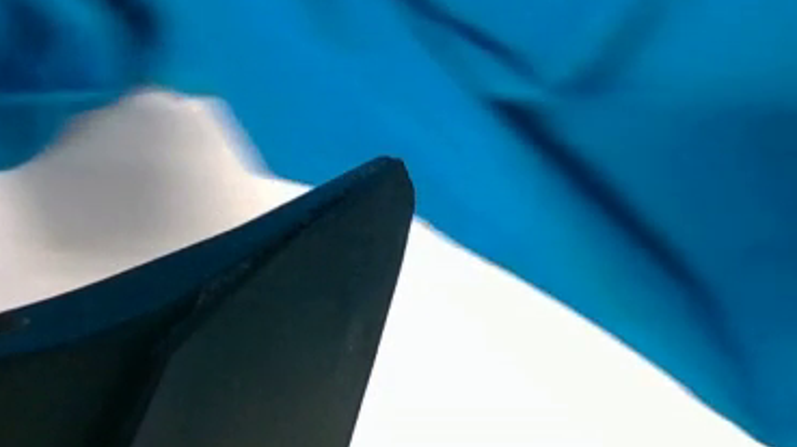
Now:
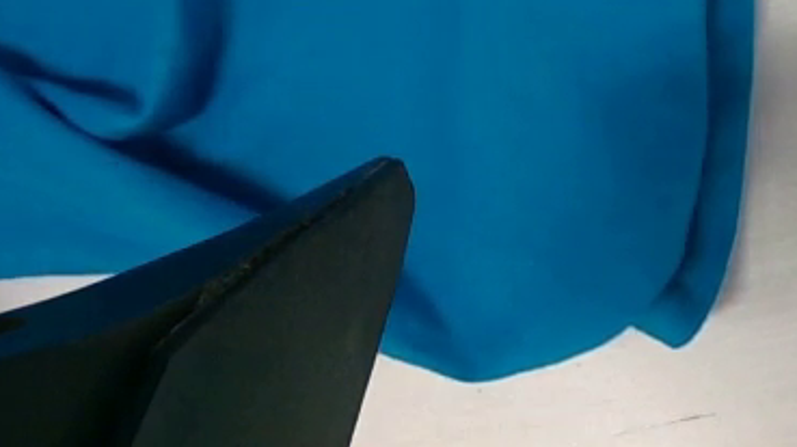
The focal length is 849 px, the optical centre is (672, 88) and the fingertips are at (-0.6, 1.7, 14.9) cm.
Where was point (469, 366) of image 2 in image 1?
[769, 427]
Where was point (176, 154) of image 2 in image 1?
[549, 130]
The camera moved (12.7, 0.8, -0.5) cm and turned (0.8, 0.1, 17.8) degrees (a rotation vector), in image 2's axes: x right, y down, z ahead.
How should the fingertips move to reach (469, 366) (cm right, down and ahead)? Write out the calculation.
In image 1: (769, 427)
Lens distortion: small
Corrected for the turn = (769, 427) rotated by (-0.8, -0.1, -17.8) degrees = (869, 395)
Parallax in x = 869 - 469 = 400 px
Pixels from centre = 869 - 672 = 197 px
Depth = (focal length * move right - pixels from centre * move ahead) / parallax = (849 * 12.7 - 197 * (-0.5)) / 400 = (10782.3 - (-98.5)) / 400 = 10880.8 / 400 = 27.2 cm
Right of the camera = (x - centre x) * depth / focal length = (469 - 672) * 27.2 / 849 = -6.5 cm
Down from the camera = (y - centre y) * depth / focal length = (366 - 88) * 27.2 / 849 = 8.9 cm
Offset = (right, down, depth) - fingertips = (-6.5, 8.9, 27.2) - (-0.6, 1.7, 14.9) = (-5.9, 7.2, 12.3) cm
Would closing now pinch that exact spot? no
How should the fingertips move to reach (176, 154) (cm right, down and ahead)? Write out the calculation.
In image 1: (549, 130)
Lens distortion: small
Corrected for the turn = (549, 130) rotated by (-0.8, -0.1, -17.8) degrees = (568, 178)
Parallax in x = 568 - 176 = 392 px
Pixels from centre = 568 - 672 = -104 px
Depth = (focal length * move right - pixels from centre * move ahead) / parallax = (849 * 12.7 - (-104) * (-0.5)) / 392 = (10782.3 - 52) / 392 = 10730.3 / 392 = 27.4 cm
Right of the camera ≈ -16.3 cm
Down from the camera ≈ 2.1 cm
Offset = (right, down, depth) - fingertips = (-16.3, 2.1, 27.4) - (-0.6, 1.7, 14.9) = (-15.7, 0.4, 12.5) cm
Would closing now pinch that exact spot? no
